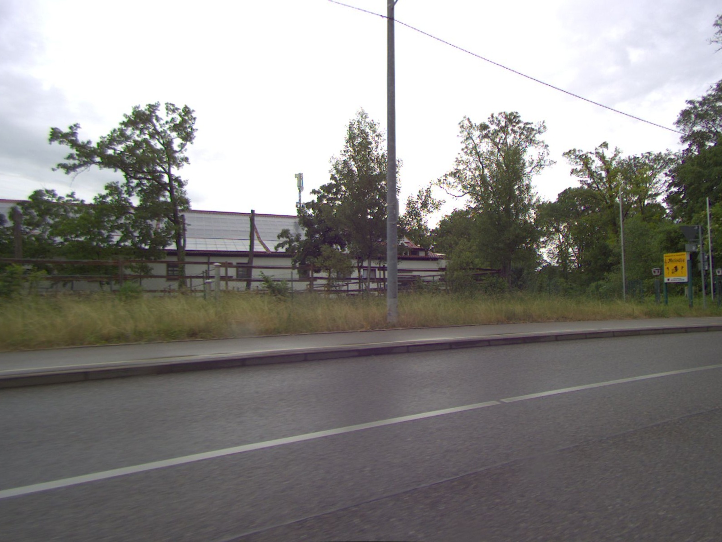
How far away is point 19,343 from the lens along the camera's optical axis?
26.5 feet

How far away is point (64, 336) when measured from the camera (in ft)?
28.2

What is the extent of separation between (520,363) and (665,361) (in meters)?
2.68

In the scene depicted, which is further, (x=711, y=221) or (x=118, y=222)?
(x=118, y=222)

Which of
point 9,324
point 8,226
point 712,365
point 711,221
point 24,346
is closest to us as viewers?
point 712,365

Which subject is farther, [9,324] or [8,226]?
[8,226]

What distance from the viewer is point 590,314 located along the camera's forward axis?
15160 mm

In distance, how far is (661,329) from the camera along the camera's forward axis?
1152 centimetres

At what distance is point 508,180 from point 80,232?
1285 inches

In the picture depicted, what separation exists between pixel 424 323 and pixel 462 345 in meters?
3.39

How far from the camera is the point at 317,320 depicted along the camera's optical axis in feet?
36.6

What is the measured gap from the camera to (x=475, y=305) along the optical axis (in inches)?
550

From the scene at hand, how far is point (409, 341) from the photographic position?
8.38m

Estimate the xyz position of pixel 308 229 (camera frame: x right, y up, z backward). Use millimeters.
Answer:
(-3919, 3047, -33849)

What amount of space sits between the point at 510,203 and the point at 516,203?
2.46 ft

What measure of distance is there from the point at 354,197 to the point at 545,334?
10.2 meters

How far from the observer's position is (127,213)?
1629 inches

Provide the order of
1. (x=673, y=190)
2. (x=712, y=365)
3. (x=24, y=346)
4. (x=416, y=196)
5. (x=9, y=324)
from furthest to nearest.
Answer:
1. (x=673, y=190)
2. (x=416, y=196)
3. (x=9, y=324)
4. (x=24, y=346)
5. (x=712, y=365)

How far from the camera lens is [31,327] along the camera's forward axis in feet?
27.7

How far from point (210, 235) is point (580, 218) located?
58752mm

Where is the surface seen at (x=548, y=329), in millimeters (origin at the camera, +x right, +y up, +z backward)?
(4436, -1311, -10345)

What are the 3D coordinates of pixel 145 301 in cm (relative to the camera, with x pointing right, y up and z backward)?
(-563, -75, -1176)

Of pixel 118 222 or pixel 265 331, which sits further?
pixel 118 222
